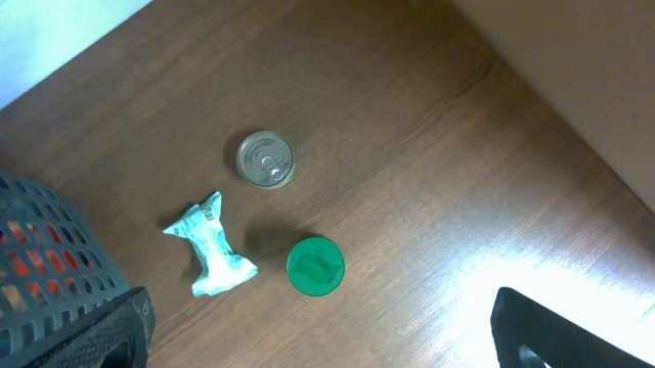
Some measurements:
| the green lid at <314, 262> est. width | 6 cm |
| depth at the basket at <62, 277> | 33 cm |
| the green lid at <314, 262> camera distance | 37 cm |
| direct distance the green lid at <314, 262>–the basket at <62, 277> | 26 cm |
